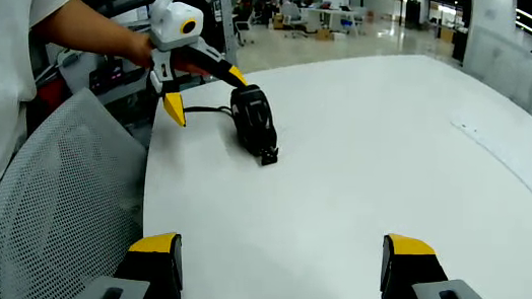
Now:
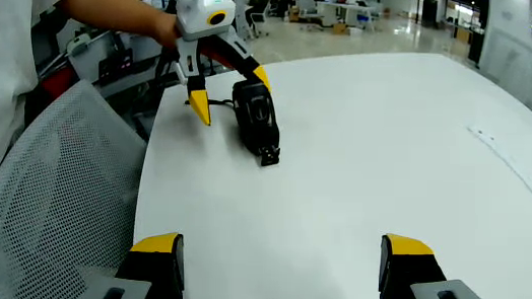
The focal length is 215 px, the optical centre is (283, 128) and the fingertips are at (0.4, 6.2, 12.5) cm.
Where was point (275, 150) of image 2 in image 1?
[273, 150]
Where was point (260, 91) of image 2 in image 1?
[257, 96]
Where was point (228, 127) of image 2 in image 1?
[227, 131]
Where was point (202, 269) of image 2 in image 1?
[201, 270]
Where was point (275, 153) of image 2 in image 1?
[274, 153]
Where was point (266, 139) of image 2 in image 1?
[265, 140]
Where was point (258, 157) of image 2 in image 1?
[258, 157]
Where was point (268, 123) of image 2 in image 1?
[266, 125]
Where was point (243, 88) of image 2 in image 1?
[240, 94]
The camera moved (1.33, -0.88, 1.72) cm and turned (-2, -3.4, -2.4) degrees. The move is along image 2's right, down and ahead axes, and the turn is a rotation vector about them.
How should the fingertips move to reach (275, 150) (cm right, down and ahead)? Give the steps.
Match in image 1: (273, 150)
Lens distortion: small
Without the rotation = (273, 150) rotated by (2, 3.4, 2.4) degrees = (285, 142)
Disparity in x = 285 - 275 = 10 px
Pixels from centre = 285 - 283 = 2 px
Depth = (focal length * move right - pixels from centre * move ahead) / disparity = (215 * 1.33 - 2 * 1.72) / 10 = (285.95 - 3.44) / 10 = 282.51 / 10 = 28.3 cm
Right of the camera = (x - centre x) * depth / focal length = (275 - 283) * 28.3 / 215 = -1.1 cm
Down from the camera = (y - centre y) * depth / focal length = (150 - 128) * 28.3 / 215 = 2.9 cm
From the fingertips = (right, down, depth) - fingertips = (-1.1, 2.9, 28.3) - (0.4, 6.2, 12.5) = (-1.5, -3.3, 15.8) cm
If I closed now, would that point be between the fingertips? no
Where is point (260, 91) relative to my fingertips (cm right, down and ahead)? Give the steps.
Match in image 1: (257, 96)
Lens distortion: small
Without the rotation = (257, 96) rotated by (2, 3.4, 2.4) degrees = (271, 88)
Disparity in x = 271 - 260 = 11 px
Pixels from centre = 271 - 283 = -12 px
Depth = (focal length * move right - pixels from centre * move ahead) / disparity = (215 * 1.33 - (-12) * 1.72) / 11 = (285.95 - (-20.64)) / 11 = 306.59 / 11 = 27.9 cm
Right of the camera ≈ -3.1 cm
Down from the camera ≈ -4.9 cm
From the fingertips = (right, down, depth) - fingertips = (-3.1, -4.9, 27.9) - (0.4, 6.2, 12.5) = (-3.5, -11.1, 15.4) cm
If I closed now, would that point be between the fingertips? no
